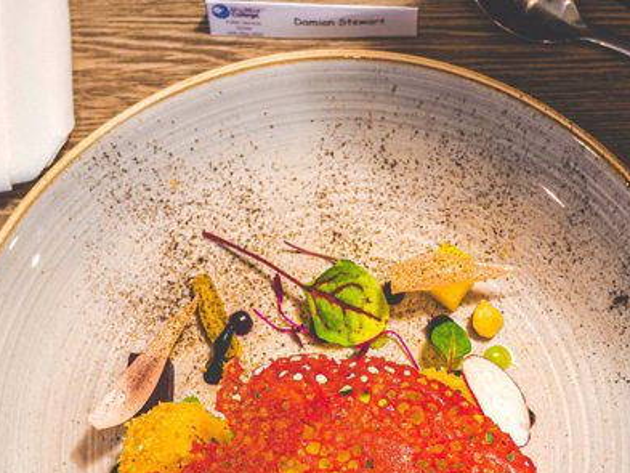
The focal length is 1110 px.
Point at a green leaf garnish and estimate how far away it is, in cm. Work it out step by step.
Location: (350, 305)
Edge pixels: (332, 265), (361, 342)
Span in pixels = sqrt((361 - 332)**2 + (342 - 265)**2) = 82 px
True span ~ 2.9 cm
Depth = focal length * true span / span in pixels = 1110 * 2.9 / 82 = 39.3 cm
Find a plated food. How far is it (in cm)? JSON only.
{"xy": [316, 448], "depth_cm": 37.8}
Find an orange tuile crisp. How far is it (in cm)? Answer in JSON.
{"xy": [324, 441], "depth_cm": 37.3}
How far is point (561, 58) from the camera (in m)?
0.402
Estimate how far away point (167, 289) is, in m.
0.397
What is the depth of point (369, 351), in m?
0.400
